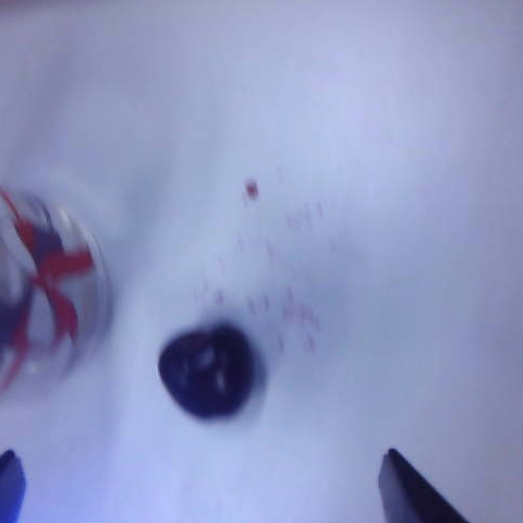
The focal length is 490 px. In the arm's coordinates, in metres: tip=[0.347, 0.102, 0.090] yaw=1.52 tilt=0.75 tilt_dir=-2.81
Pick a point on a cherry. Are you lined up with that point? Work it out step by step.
Cherry: pixel (209, 369)
Where the gripper would land if lowered straight down: (290, 404)
Gap right in the image ≈ -0.019 m
Gap up in the image ≈ 0.011 m
Image right, in the arm's axes = (cos(yaw), sin(yaw)) = (cos(1.52), sin(1.52)) = (0.051, 0.999)
Image up, in the arm's axes = (-sin(yaw), cos(yaw)) = (-0.999, 0.051)
Move = gap right · image right + gap up · image up = -0.019 · (0.051, 0.999) + 0.011 · (-0.999, 0.051) = (-0.012, -0.018) m
New position = tip + move = (0.347, 0.102) + (-0.012, -0.018) = (0.335, 0.084) m
Length of the move = √((-0.012)² + (-0.018)²) = 0.022 m
Lined up (within 0.02 m)? 0.022 ≥ 0.02, so no
